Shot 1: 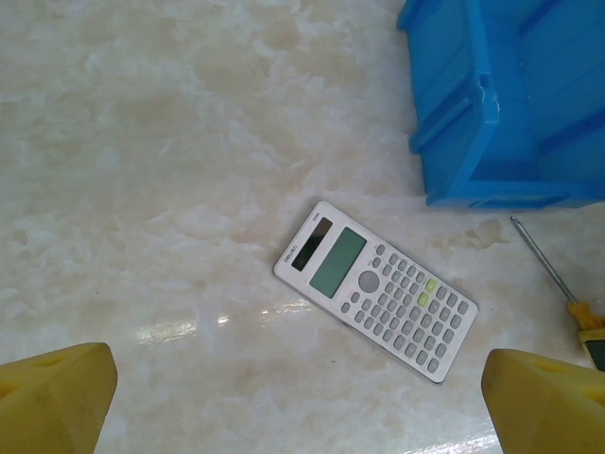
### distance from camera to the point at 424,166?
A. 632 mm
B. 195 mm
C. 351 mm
C.

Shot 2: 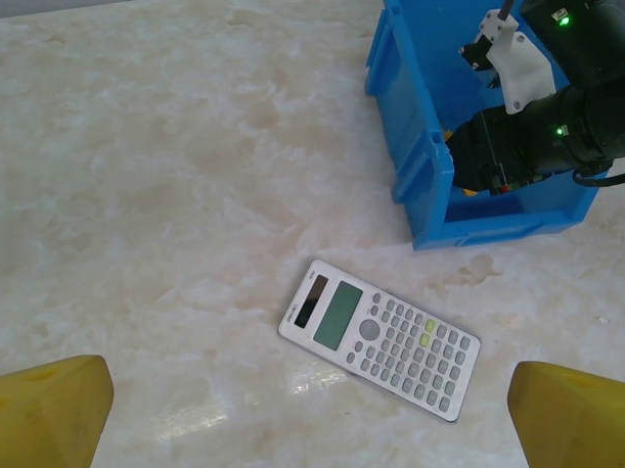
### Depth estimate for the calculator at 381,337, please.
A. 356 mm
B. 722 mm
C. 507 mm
A.

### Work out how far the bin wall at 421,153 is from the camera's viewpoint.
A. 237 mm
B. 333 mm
B.

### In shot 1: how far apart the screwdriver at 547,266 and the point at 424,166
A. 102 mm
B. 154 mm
B.

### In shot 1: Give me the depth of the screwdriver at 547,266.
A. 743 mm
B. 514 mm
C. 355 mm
C.

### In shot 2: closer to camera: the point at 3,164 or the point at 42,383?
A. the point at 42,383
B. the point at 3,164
A.

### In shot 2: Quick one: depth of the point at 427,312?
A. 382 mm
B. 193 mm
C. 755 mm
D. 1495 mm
A.

